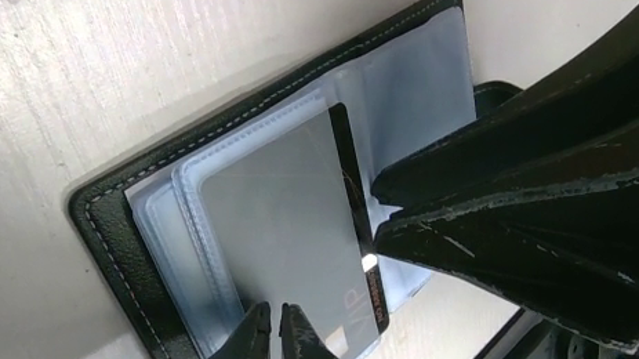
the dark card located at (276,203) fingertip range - 3.1 cm
